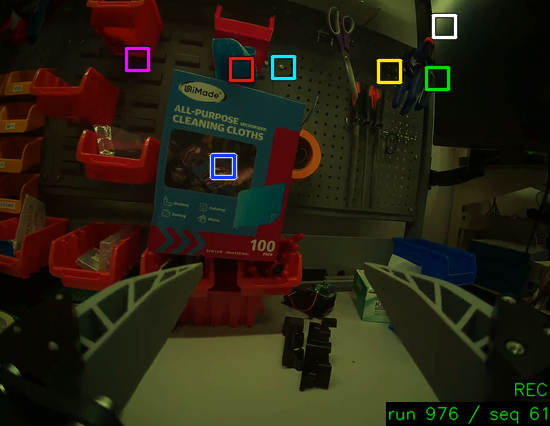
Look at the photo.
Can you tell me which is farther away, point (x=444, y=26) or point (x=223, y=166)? Point (x=444, y=26).
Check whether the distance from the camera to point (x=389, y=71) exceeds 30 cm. Yep.
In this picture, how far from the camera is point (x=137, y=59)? ~43.7 cm.
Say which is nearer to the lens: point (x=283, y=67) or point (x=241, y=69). Point (x=241, y=69).
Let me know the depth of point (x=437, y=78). ~40.5 cm.
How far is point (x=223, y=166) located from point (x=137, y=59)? ~36.9 cm.
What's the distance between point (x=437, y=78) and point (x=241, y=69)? ~39.3 cm.
